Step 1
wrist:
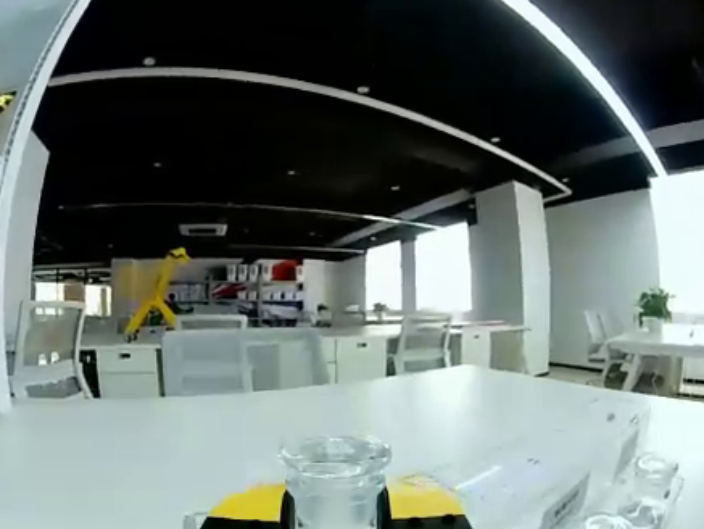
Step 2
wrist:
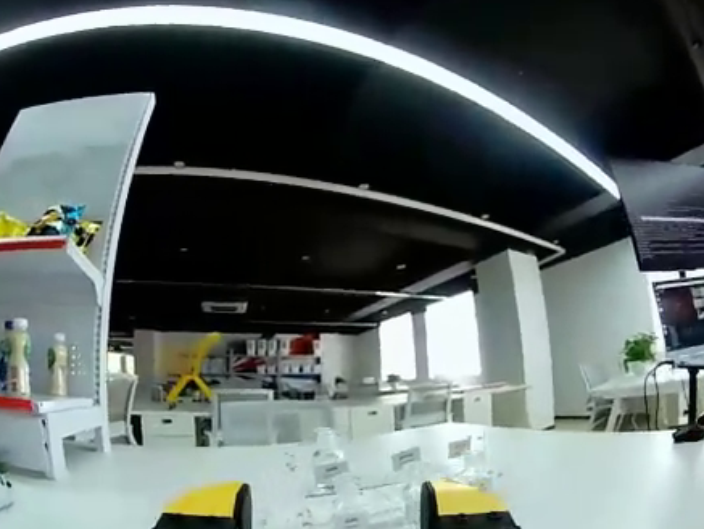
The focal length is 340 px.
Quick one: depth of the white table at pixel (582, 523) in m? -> 0.27 metres.
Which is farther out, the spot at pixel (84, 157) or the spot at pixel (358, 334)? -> The spot at pixel (358, 334).
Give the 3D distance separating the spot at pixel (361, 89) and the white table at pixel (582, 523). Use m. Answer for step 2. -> 2.63 metres.
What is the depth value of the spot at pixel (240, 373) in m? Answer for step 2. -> 5.36 metres.
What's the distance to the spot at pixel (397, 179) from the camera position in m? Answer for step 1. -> 4.48 metres.
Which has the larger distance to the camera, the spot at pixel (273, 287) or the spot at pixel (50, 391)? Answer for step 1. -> The spot at pixel (273, 287).
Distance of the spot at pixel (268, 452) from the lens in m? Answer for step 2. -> 0.92 metres.
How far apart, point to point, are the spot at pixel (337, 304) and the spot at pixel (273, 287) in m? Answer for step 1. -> 1.10 metres.
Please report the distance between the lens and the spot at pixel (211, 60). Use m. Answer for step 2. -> 1.88 metres.
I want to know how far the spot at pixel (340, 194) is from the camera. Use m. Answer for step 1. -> 4.88 metres.
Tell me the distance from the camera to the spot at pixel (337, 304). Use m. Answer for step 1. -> 5.58 metres.
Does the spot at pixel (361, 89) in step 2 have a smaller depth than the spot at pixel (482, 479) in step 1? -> No.
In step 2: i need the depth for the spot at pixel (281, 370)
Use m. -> 5.53 metres.
